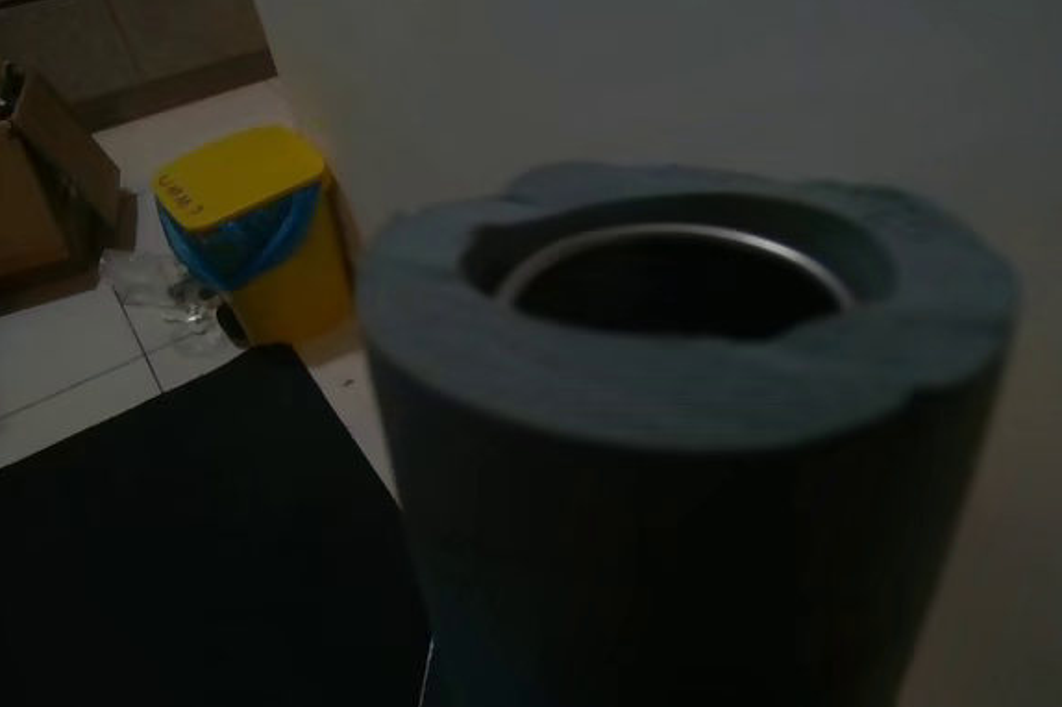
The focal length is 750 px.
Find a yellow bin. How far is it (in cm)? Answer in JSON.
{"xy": [222, 189], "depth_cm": 102.4}
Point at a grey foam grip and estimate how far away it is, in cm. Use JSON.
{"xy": [679, 537], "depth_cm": 9.8}
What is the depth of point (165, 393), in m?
1.085
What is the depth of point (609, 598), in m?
0.105
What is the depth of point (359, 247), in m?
1.126
